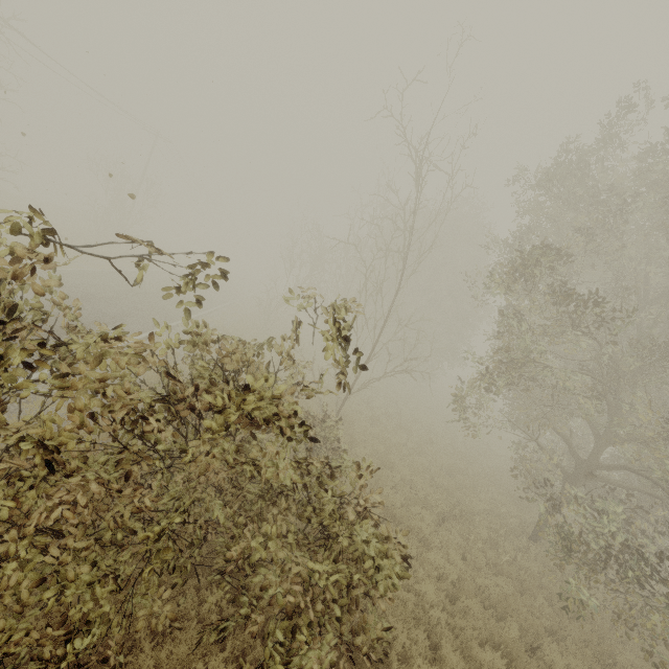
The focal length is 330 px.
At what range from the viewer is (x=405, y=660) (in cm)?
633

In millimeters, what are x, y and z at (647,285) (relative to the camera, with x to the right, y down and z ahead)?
(10697, -1661, 11430)

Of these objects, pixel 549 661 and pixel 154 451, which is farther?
pixel 549 661

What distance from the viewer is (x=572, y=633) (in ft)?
27.8

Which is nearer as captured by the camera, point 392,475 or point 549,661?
point 549,661

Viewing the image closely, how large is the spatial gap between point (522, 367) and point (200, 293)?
86.2ft

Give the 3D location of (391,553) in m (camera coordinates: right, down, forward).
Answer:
(0.80, 3.07, 4.68)

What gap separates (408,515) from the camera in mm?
10250

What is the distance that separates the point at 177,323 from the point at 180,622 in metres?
16.2

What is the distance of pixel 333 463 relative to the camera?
19.6ft

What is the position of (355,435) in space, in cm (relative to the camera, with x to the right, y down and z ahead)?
(96, 453, 1503)

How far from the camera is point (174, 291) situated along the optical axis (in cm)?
2562

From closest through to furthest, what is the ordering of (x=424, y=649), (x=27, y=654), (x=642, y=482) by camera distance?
(x=27, y=654) < (x=424, y=649) < (x=642, y=482)

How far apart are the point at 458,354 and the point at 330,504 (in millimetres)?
25917

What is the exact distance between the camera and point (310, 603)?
4441mm

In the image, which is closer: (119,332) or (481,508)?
(119,332)

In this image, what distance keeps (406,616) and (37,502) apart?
278 inches

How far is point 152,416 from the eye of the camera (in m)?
3.00

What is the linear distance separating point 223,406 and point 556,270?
10.8m

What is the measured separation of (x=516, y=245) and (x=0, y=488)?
549 inches

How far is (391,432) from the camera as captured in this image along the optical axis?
1683 cm

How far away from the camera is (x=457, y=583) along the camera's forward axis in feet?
28.0

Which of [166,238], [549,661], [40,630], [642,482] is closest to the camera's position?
[40,630]
